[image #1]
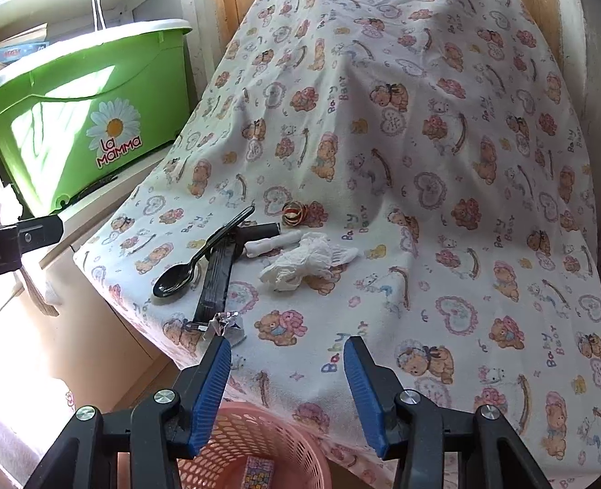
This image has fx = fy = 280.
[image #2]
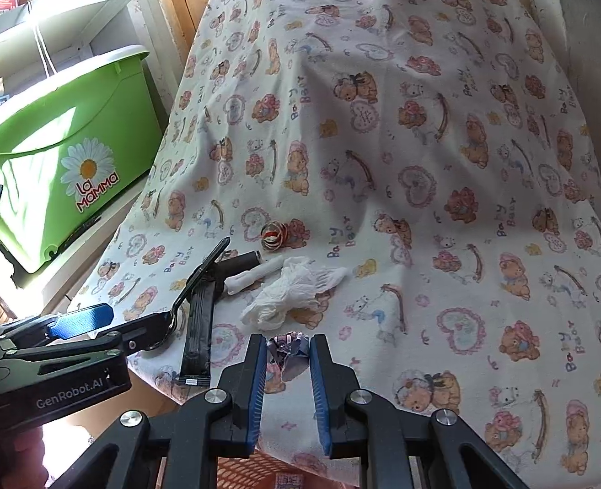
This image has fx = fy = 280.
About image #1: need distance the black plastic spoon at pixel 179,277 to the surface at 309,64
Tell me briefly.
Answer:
~10.7 inches
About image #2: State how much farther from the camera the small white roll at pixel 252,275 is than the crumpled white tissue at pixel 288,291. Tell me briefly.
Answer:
I'd say 1.5 inches.
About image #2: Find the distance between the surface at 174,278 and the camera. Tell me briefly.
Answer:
9.9 inches from the camera.
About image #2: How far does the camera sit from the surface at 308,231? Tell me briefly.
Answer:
I'd estimate 9.9 inches.
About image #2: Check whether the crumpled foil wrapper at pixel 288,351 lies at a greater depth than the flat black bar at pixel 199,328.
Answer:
no
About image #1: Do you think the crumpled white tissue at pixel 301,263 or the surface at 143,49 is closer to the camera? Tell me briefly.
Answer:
The crumpled white tissue at pixel 301,263, I think.
